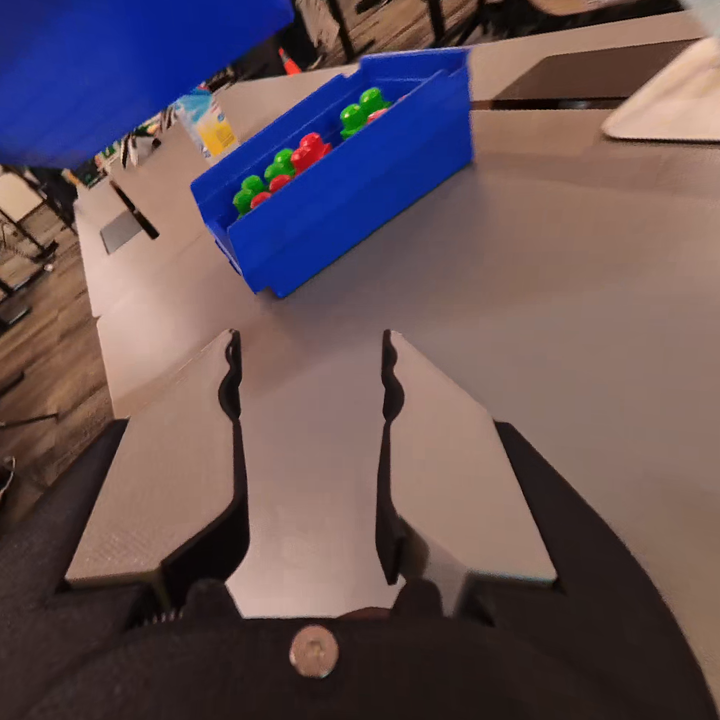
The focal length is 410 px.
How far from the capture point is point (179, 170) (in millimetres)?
1032

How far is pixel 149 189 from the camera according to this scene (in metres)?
1.049

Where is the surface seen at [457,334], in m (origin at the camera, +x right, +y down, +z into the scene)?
(0.070, -0.019, 0.319)

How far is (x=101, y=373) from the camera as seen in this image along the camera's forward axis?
2109mm

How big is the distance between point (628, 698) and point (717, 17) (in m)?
0.502

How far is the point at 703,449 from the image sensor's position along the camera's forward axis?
0.215 m

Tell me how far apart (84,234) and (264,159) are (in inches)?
32.62

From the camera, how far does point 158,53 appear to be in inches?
10.70

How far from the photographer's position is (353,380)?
1.076 feet

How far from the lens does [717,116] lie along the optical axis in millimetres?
359

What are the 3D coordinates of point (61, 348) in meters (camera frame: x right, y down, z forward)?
(-2.055, -0.077, 2.557)

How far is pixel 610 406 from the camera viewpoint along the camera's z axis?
244 mm

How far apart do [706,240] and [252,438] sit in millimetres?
342

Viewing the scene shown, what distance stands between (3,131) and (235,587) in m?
0.363

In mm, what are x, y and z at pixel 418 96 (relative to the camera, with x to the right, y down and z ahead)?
(49, -241, 389)

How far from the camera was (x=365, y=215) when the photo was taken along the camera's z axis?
437mm
